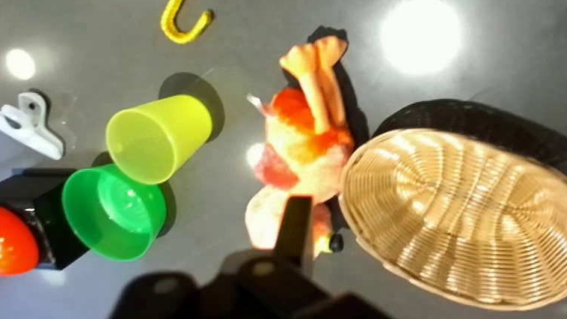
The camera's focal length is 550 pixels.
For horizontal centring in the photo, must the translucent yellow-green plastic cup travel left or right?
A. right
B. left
A
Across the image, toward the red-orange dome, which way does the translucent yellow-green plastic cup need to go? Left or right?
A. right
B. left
B
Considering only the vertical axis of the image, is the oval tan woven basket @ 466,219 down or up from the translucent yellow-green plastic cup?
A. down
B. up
A
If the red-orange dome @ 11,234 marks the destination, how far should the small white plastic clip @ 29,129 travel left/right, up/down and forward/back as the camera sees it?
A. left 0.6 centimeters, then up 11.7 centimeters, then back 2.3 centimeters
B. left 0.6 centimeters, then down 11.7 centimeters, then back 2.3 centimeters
B
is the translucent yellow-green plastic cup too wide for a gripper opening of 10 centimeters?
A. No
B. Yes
A
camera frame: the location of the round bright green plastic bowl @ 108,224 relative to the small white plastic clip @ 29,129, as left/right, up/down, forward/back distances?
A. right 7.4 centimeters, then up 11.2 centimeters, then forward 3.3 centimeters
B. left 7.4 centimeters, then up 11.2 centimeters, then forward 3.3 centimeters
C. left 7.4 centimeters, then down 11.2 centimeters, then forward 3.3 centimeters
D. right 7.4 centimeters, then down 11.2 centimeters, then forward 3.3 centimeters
D
